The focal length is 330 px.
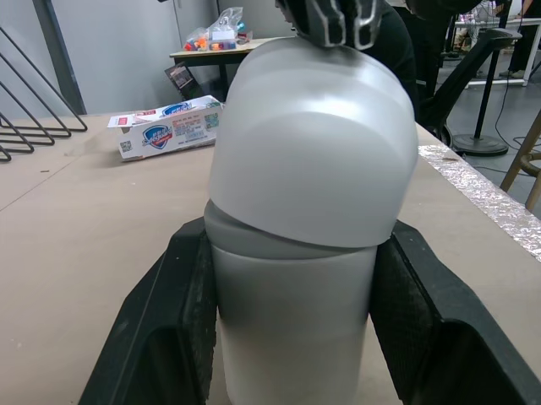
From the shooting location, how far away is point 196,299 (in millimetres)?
62

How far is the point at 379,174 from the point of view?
0.208 feet

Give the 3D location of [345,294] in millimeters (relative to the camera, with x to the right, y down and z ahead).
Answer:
(16, 19, 71)

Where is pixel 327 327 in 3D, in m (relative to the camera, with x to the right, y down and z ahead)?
(0.013, 0.028, 0.074)

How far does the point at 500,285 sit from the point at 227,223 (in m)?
0.158

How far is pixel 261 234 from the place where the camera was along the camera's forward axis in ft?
0.219

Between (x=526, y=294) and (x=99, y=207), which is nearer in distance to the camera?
(x=526, y=294)

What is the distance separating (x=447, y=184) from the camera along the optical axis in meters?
0.255

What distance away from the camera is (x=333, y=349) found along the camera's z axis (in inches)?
3.05

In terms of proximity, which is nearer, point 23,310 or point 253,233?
point 253,233

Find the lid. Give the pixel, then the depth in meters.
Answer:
[314,152], 0.062 meters

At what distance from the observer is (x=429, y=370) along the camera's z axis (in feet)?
0.200

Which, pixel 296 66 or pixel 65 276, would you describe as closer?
pixel 296 66

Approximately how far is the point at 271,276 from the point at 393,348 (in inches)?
1.21

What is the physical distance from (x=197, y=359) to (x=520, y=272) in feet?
0.584

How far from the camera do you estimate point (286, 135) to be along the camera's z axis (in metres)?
0.062

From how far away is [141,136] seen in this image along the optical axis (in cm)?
33.1

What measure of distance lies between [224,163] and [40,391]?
0.421 feet
